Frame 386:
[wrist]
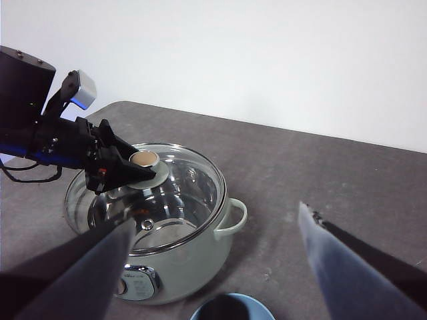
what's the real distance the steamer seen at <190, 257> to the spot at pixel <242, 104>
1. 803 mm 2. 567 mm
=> 2. 567 mm
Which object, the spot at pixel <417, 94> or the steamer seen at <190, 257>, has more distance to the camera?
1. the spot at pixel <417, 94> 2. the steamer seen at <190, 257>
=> 1. the spot at pixel <417, 94>
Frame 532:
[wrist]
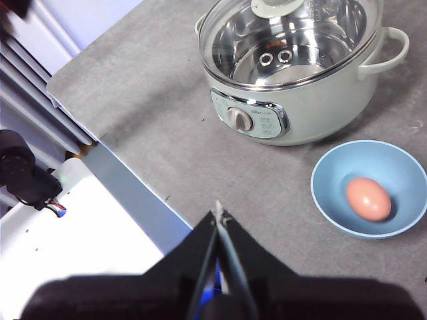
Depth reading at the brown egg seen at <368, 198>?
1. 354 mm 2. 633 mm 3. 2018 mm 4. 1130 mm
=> 1. 354 mm
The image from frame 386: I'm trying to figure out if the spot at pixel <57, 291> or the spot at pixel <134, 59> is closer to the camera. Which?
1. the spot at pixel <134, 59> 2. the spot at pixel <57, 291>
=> 2. the spot at pixel <57, 291>
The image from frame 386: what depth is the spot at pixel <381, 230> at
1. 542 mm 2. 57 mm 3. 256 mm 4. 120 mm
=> 1. 542 mm
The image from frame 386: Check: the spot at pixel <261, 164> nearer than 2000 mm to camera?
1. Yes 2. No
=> 1. Yes
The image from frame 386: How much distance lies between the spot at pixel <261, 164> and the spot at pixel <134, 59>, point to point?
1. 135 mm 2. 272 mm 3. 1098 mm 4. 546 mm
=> 4. 546 mm
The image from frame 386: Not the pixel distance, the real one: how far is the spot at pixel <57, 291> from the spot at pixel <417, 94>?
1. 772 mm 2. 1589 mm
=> 1. 772 mm
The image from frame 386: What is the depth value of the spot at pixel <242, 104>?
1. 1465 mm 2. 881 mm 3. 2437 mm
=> 2. 881 mm
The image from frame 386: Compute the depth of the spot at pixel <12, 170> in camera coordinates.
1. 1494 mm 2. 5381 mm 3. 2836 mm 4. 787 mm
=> 4. 787 mm
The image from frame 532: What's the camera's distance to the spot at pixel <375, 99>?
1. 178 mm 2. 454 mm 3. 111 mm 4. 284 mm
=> 2. 454 mm
